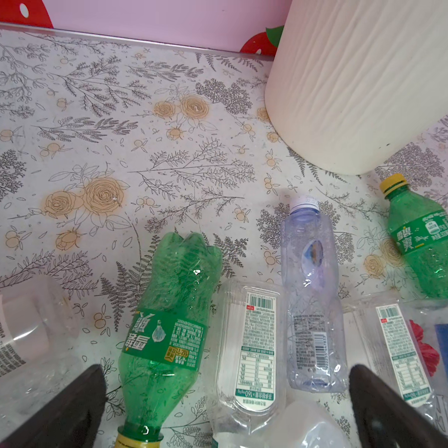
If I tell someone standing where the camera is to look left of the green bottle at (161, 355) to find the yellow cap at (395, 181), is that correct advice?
No

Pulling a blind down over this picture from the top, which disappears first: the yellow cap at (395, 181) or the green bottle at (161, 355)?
The yellow cap

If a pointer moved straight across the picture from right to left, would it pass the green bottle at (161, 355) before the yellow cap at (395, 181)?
No

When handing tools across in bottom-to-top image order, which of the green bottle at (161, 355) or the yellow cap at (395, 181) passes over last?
The yellow cap

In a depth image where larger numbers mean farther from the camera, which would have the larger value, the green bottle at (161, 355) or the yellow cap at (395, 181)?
The yellow cap

